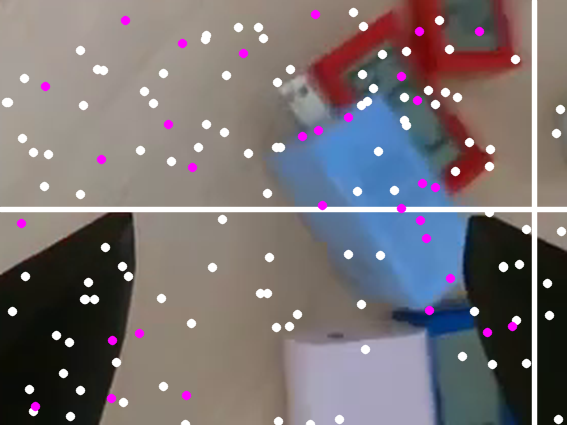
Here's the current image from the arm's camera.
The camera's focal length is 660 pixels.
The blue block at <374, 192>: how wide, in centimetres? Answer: 5.6 cm
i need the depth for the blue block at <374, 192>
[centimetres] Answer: 17.6 cm
